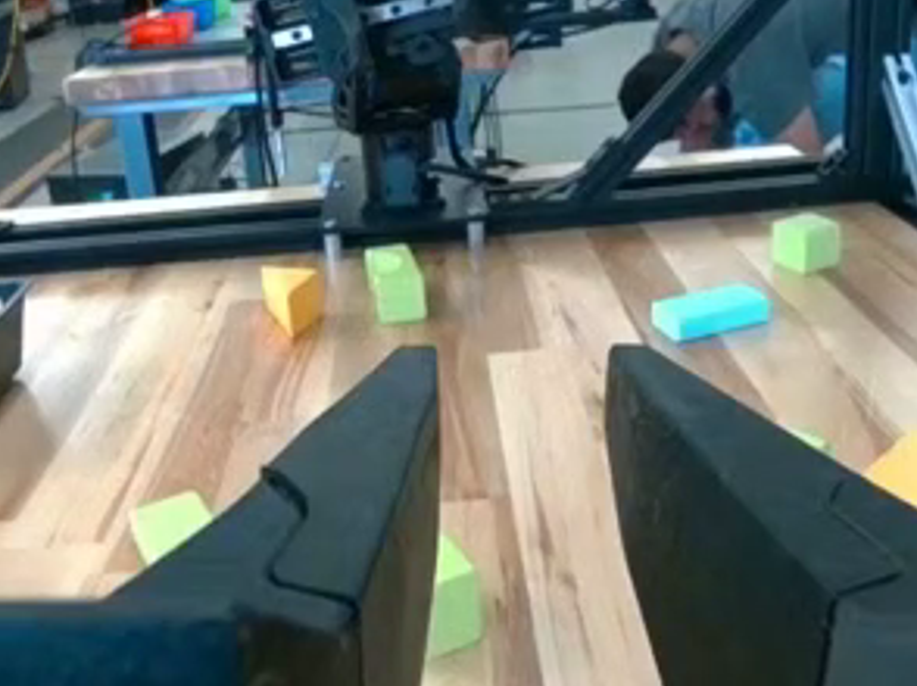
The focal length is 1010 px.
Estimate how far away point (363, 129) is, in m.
0.738
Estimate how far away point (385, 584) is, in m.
0.066
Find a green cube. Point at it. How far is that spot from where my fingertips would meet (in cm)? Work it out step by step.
Where the fingertips would meet: pixel (536, 397), depth ≈ 11.0 cm
Green cube: pixel (453, 631), depth ≈ 35.2 cm
Ahead = object depth − fingertip depth = 35.2 − 11.0 = 24.2 cm
Right of the fingertips ≈ -0.6 cm
Down from the fingertips ≈ 12.5 cm
Distance = √(ahead² + right² + down²) = √(24.2² + (-0.6)² + 12.5²) = 27.2 cm
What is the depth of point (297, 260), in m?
0.759
